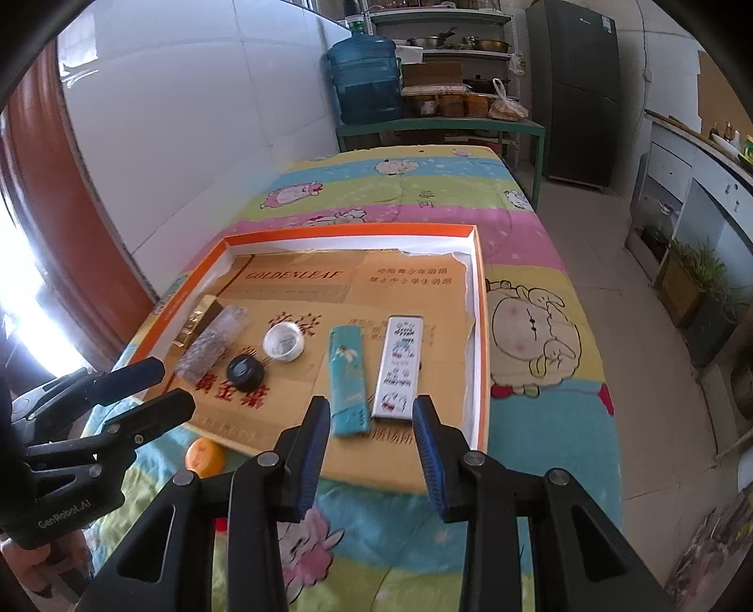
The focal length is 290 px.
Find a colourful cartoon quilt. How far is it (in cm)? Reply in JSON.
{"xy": [367, 549], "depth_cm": 12.2}
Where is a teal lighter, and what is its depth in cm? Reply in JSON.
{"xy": [348, 406], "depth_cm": 16.8}
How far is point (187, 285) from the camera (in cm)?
26.9
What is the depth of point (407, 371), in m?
0.179
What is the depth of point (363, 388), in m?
0.178
